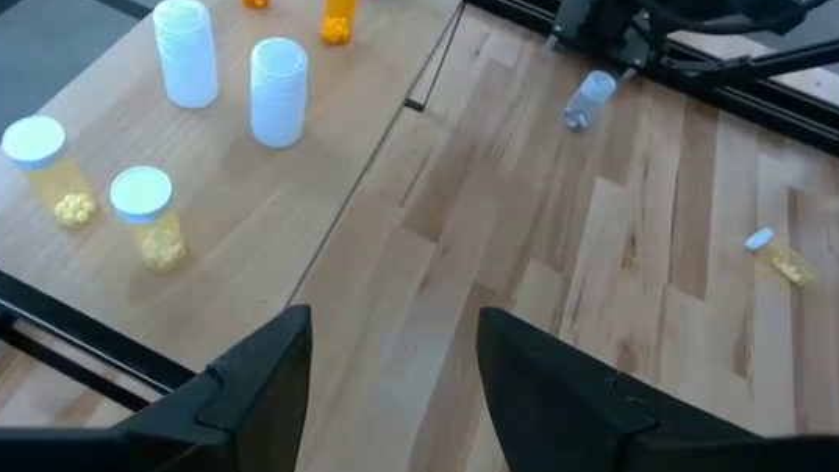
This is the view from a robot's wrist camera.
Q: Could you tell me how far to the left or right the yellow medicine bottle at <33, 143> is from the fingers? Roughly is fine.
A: 16 cm to the left
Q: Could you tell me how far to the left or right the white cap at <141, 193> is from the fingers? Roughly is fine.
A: 11 cm to the left
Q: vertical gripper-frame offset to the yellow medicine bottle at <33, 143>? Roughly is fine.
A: 2 cm up
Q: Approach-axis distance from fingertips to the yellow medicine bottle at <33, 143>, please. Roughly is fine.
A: roughly 13 cm
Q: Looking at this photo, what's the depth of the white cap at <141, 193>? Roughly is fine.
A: roughly 22 cm
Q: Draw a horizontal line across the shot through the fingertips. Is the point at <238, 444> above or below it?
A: below
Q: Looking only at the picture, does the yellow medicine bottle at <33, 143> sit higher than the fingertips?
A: yes
